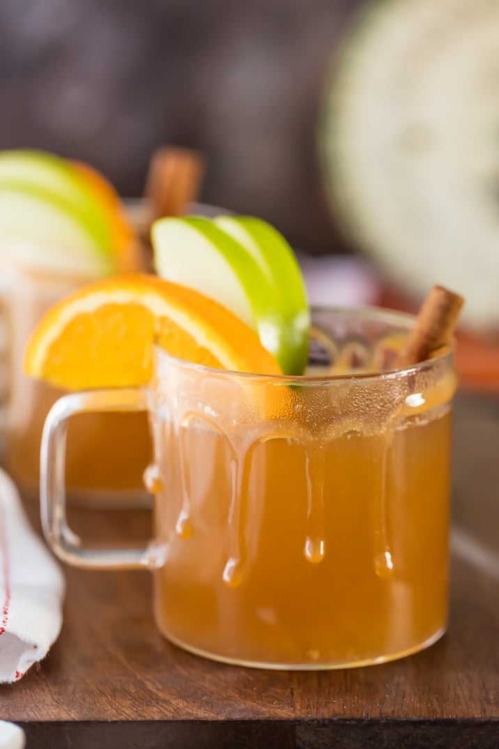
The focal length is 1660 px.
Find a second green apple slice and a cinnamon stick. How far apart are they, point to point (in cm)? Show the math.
Second green apple slice: at (221, 275), depth ~ 46.3 cm
Cinnamon stick: at (431, 326), depth ~ 46.4 cm
Difference in the image plane ~ 6.1 cm
Depth difference = 46.4 - 46.3 = 0.1 cm
Total distance = sqrt(difference in the image plane**2 + depth difference**2) = sqrt(6.1**2 + 0.1**2) = 6.1 cm
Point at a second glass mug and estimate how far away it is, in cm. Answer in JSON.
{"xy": [289, 501], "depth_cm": 44.4}
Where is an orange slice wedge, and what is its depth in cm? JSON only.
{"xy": [132, 330], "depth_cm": 47.5}
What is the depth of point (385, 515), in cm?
45.1
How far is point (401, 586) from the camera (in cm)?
45.6
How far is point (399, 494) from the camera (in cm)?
45.2
